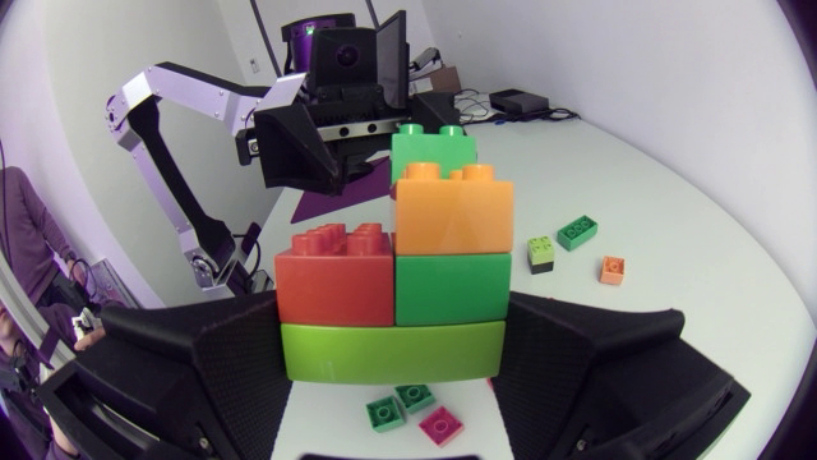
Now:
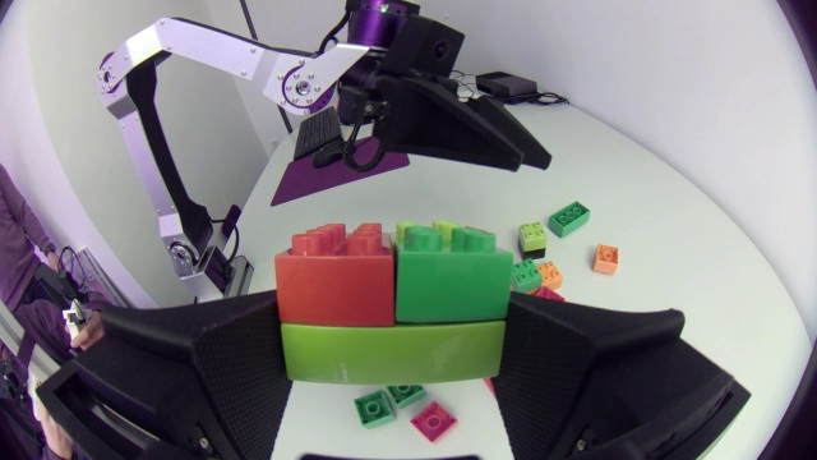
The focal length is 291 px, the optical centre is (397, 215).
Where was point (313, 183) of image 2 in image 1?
[331, 201]
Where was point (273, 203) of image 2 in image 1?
[293, 221]
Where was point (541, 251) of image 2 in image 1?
[549, 264]
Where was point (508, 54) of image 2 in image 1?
[520, 71]
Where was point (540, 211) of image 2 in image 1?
[549, 226]
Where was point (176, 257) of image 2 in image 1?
[198, 270]
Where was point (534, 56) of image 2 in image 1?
[544, 73]
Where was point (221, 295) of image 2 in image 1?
hidden
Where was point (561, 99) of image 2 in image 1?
[572, 114]
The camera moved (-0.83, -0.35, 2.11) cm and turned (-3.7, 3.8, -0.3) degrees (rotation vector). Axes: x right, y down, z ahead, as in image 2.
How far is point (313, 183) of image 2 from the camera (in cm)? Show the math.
Same point in image 1: (331, 201)
Lens distortion: small
Corrected for the turn = (331, 201) rotated by (3.7, -3.8, 0.3) degrees = (310, 181)
Shift in x = 310 − 313 = -3 px, too small to triangulate
Depth by eye ≈ 69.5 cm
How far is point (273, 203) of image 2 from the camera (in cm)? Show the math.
Same point in image 1: (293, 221)
Lens distortion: too large to triangulate
Depth by eye ≈ 66.6 cm
